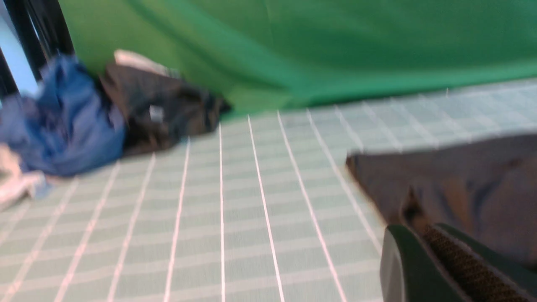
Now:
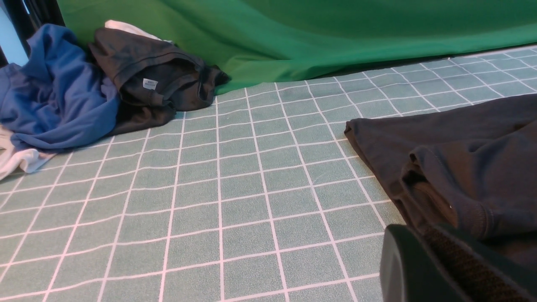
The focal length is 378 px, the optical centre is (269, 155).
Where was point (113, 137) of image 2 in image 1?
[118, 161]
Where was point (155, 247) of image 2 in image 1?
[157, 274]
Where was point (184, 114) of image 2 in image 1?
[189, 139]
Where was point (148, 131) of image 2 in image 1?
[153, 155]
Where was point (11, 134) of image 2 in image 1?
[19, 159]
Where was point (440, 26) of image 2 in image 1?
[438, 59]
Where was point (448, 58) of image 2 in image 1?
[446, 90]
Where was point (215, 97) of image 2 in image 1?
[219, 123]
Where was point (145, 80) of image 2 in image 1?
[152, 108]
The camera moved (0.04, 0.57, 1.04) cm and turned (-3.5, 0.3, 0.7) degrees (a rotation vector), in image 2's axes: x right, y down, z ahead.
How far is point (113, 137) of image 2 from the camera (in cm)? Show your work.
Match in image 1: (118, 161)
Lens distortion: small
Corrected for the turn = (118, 161) rotated by (3.5, -0.3, -0.7) degrees = (116, 140)
Parallax in x = 116 - 113 = 3 px, too small to triangulate
Estimated depth: about 51.4 cm
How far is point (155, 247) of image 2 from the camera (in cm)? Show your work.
Match in image 1: (157, 274)
Lens distortion: small
Corrected for the turn = (157, 274) rotated by (3.5, -0.3, -0.7) degrees = (158, 251)
Parallax in y = 251 - 247 = 4 px, too small to triangulate
Estimated depth: about 33.7 cm
